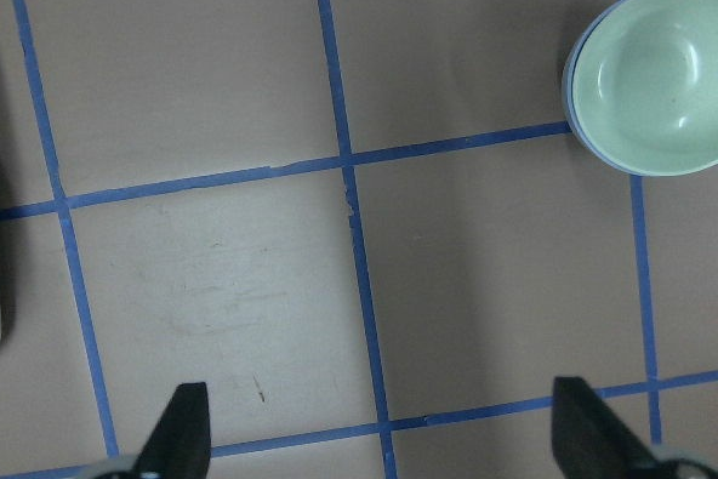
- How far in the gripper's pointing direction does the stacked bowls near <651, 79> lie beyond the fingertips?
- Estimated 303 millimetres.
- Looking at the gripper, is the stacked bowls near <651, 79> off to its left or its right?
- For the stacked bowls near <651, 79>, it's right.
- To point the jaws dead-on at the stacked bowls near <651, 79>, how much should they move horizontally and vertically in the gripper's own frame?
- It's 239 millimetres to the right and 112 millimetres up in the gripper's frame.
